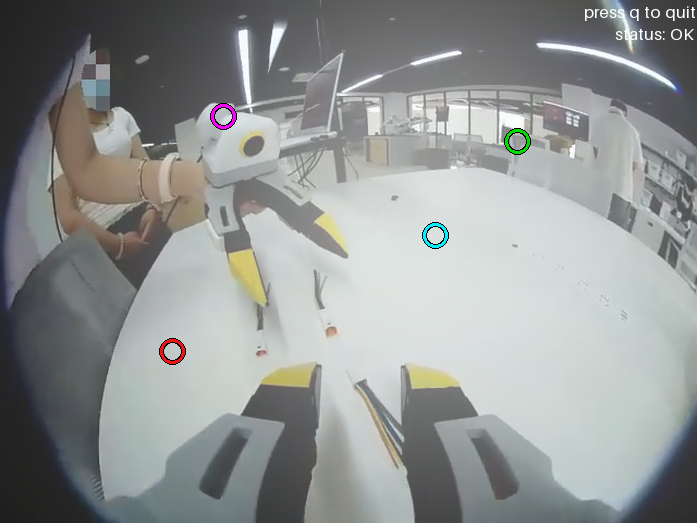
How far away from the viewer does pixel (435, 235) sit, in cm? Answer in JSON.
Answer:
{"result_cm": 33.0}
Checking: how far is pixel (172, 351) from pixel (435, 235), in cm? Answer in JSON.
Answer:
{"result_cm": 37.5}
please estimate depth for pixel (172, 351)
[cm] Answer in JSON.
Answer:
{"result_cm": 16.9}
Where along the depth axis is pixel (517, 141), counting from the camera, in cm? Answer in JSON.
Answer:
{"result_cm": 148.8}
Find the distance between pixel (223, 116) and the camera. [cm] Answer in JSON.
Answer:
{"result_cm": 16.0}
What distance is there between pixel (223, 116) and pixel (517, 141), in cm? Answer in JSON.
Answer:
{"result_cm": 231.2}
